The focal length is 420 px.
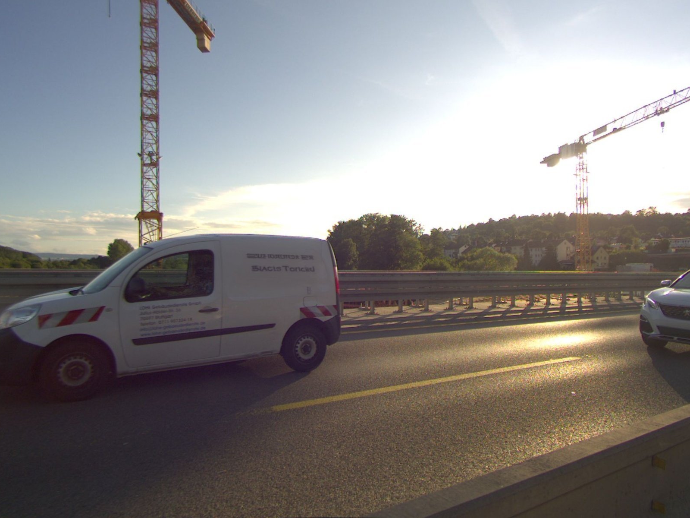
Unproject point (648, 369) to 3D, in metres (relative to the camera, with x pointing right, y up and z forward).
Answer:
(4.32, -1.51, 6.14)

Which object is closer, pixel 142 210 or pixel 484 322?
pixel 484 322

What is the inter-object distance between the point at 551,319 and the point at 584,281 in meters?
7.26

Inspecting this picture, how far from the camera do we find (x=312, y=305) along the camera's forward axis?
18.9ft

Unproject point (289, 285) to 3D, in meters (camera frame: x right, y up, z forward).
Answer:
(-0.76, -0.34, 5.72)

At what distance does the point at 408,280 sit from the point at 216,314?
7.73 meters

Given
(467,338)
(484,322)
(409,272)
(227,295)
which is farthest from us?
(409,272)

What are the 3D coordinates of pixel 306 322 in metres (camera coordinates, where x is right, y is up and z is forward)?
(-0.53, -0.83, 5.75)

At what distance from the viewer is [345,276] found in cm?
617

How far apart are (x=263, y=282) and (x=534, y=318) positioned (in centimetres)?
846

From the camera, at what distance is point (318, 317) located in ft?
19.1

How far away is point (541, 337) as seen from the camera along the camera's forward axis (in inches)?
341

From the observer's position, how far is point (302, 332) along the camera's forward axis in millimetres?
5727

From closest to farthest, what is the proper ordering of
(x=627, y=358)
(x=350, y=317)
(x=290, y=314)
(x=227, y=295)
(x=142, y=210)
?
1. (x=227, y=295)
2. (x=290, y=314)
3. (x=350, y=317)
4. (x=627, y=358)
5. (x=142, y=210)

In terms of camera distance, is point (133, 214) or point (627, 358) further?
point (133, 214)

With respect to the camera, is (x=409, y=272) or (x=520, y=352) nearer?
(x=520, y=352)

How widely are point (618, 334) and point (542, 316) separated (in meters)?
3.01

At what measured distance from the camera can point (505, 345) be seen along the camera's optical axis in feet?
25.4

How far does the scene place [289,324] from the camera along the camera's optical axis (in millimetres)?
5551

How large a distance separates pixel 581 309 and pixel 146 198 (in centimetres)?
4421

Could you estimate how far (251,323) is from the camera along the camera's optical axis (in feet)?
17.4

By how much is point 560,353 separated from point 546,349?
0.23 meters

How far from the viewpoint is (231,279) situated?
205 inches
